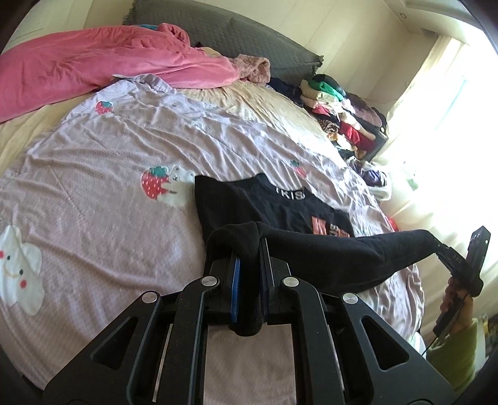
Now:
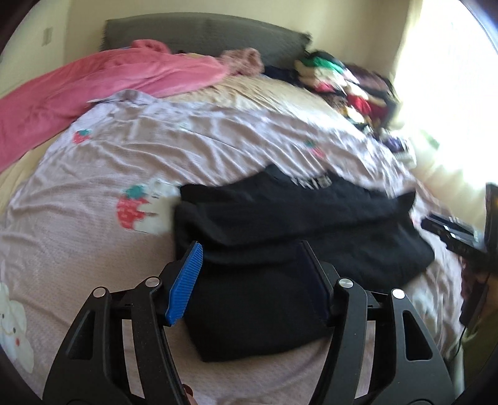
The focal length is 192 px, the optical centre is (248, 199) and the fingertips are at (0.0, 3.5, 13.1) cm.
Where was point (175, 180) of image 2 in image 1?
[190, 170]
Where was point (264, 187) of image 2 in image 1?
[255, 189]
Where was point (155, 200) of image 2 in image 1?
[174, 181]
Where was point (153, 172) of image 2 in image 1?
[173, 159]
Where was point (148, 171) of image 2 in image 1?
[168, 157]
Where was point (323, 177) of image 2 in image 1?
[299, 192]
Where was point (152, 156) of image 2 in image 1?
[173, 146]
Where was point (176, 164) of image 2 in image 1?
[191, 157]
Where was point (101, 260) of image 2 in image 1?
[127, 219]
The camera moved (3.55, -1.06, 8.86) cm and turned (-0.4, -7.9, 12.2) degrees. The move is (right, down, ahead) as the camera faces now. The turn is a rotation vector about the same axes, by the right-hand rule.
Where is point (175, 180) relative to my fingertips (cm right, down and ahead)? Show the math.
Same point in image 1: (190, 170)
Lens distortion: small
With the camera's turn undone = (190, 170) rotated by (0.4, 7.9, -12.2) degrees = (213, 179)
Parallax in x = 213 - 175 = 38 px
Pixels from centre = 213 - 248 = -35 px
Depth = (focal length * move right - pixels from centre * move ahead) / parallax = (192 * 3.55 - (-35) * 8.86) / 38 = (681.6 - (-310.1)) / 38 = 991.7 / 38 = 26.1 cm
Right of the camera ~ -10.6 cm
Down from the camera ~ -2.6 cm
Offset = (right, down, depth) - fingertips = (-10.6, -2.6, 26.1) - (0.0, 3.5, 13.1) = (-10.6, -6.1, 13.0) cm
Would closing now pinch that exact spot? no
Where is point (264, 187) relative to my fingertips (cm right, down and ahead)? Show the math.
Same point in image 1: (255, 189)
Lens distortion: small
With the camera's turn undone = (255, 189) rotated by (0.4, 7.9, -12.2) degrees = (279, 183)
Parallax in x = 279 - 264 = 15 px
Pixels from centre = 279 - 248 = 31 px
Depth = (focal length * move right - pixels from centre * move ahead) / parallax = (192 * 3.55 - 31 * 8.86) / 15 = (681.6 - 274.66) / 15 = 406.94 / 15 = 27.1 cm
Right of the camera = (x - centre x) * depth / focal length = (264 - 248) * 27.1 / 192 = 2.3 cm
Down from the camera = (y - centre y) * depth / focal length = (187 - 199) * 27.1 / 192 = -1.7 cm
Offset = (right, down, depth) - fingertips = (2.3, -1.7, 27.1) - (0.0, 3.5, 13.1) = (2.3, -5.2, 14.0) cm
Would closing now pinch that exact spot? no
